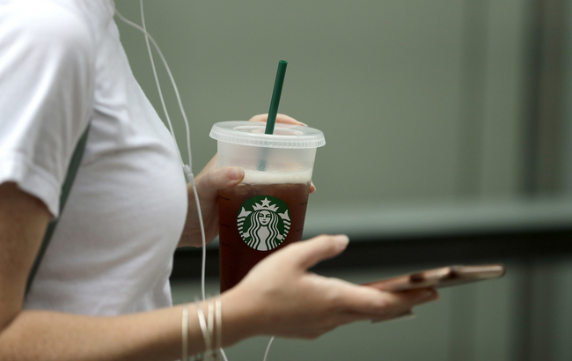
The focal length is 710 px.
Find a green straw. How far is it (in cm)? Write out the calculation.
Pixel: (275, 97)
Endpoints: (268, 133), (283, 60)
Size in pixels = sqrt((283 - 268)^2 + (133 - 60)^2) = 75 px
Real size ≈ 6.7 cm
Distance = focal length * real size / size in pixels = 710 * 6.7 / 75 = 63.4 cm
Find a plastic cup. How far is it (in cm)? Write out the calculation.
Pixel: (261, 192)
Endpoints: (233, 285), (279, 123)
Size in pixels = sqrt((279 - 233)^2 + (285 - 123)^2) = 168 px
Real size ≈ 15.2 cm
Distance = focal length * real size / size in pixels = 710 * 15.2 / 168 = 64.2 cm
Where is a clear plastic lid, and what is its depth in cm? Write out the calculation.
Pixel: (267, 139)
Endpoints: (210, 130), (325, 139)
Size in pixels = sqrt((325 - 210)^2 + (139 - 130)^2) = 115 px
Real size ≈ 10.3 cm
Distance = focal length * real size / size in pixels = 710 * 10.3 / 115 = 63.6 cm
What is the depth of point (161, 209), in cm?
53.6
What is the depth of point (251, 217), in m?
0.638
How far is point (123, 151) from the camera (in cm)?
52.2
